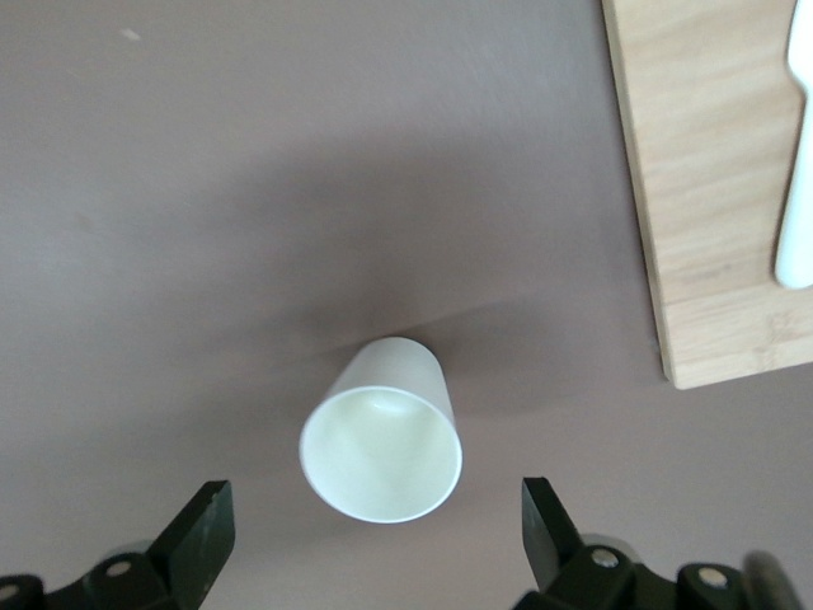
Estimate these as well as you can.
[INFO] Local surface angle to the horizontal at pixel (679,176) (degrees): 1
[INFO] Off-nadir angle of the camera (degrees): 20
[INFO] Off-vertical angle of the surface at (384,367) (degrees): 8
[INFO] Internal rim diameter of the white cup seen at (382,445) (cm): 7
